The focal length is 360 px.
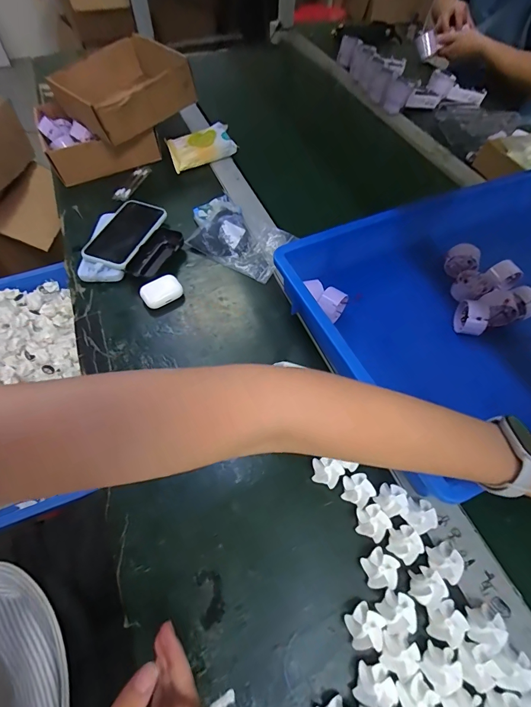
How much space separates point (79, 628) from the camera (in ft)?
1.479

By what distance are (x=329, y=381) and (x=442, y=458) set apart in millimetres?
109

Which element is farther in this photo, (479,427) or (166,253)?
(166,253)

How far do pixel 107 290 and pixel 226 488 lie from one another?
0.358 m

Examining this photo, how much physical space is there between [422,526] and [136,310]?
46.2 centimetres

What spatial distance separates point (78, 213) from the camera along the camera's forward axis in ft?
2.195

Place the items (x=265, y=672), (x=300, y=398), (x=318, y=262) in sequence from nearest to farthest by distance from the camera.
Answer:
(x=300, y=398)
(x=265, y=672)
(x=318, y=262)

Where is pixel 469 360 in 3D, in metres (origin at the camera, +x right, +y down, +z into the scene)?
(0.322, 0.012, 0.562)

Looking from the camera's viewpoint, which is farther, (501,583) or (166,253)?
(166,253)

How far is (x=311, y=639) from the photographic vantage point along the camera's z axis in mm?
324

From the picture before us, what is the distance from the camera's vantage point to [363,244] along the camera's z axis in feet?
1.761

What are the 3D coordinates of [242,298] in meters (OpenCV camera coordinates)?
(-0.035, -0.086, 0.554)

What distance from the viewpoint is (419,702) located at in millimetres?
285

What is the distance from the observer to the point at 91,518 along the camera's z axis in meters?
0.481

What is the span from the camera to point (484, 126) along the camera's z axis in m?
0.781

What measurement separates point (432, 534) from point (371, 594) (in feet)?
0.288

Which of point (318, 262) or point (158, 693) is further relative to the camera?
point (318, 262)

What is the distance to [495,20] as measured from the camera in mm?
1031

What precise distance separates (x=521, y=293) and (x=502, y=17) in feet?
3.471

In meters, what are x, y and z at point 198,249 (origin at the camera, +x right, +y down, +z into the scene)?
(-0.112, -0.173, 0.593)

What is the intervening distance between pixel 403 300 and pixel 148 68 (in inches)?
28.35

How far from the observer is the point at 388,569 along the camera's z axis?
33.6 cm

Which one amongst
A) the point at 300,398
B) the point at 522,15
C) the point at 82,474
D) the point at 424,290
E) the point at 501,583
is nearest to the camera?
the point at 82,474
